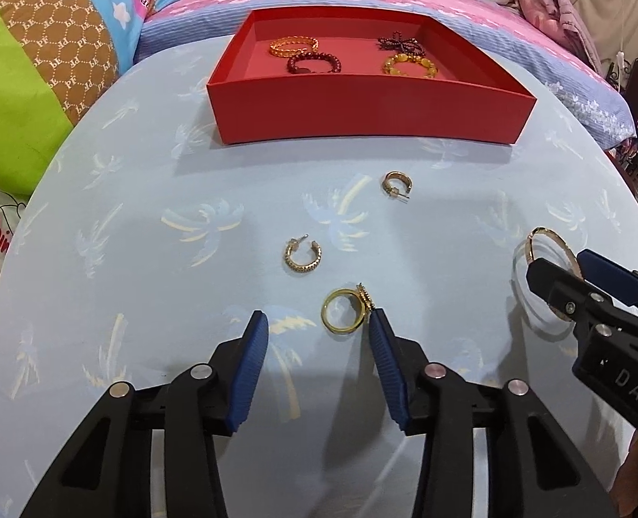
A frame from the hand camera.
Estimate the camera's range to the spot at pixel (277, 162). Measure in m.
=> about 0.177 m
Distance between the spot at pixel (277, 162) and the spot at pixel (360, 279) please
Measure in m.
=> about 0.094 m
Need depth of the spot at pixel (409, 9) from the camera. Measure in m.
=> about 0.336 m
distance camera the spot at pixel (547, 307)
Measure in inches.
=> about 5.1 in
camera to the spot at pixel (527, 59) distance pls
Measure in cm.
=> about 35.4 cm
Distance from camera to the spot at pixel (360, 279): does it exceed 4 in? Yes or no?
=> yes
